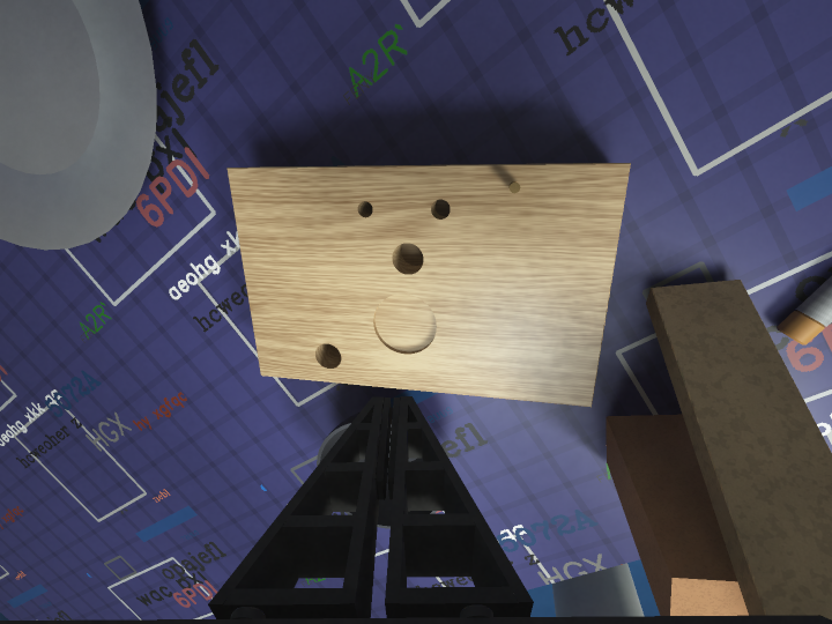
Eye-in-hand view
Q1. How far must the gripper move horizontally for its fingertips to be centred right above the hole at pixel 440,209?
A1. 0.050 m

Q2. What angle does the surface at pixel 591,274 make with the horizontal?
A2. 0°

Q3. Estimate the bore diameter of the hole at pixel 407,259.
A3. 0.017 m

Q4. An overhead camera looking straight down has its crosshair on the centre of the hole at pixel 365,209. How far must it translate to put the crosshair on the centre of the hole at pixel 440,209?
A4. 0.039 m

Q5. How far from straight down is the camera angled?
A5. 23°

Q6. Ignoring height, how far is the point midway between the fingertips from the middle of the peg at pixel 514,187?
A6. 0.070 m

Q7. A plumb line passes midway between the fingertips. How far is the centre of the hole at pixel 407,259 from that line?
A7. 0.029 m

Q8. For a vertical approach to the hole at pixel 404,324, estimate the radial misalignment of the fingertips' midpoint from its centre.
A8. 0.024 m

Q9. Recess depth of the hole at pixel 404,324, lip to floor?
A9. 0.003 m

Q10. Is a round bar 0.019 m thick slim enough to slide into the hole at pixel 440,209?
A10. No

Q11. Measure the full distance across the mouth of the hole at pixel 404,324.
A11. 0.036 m

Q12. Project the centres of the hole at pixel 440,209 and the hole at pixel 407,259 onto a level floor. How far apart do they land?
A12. 0.031 m

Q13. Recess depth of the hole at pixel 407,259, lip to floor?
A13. 0.021 m

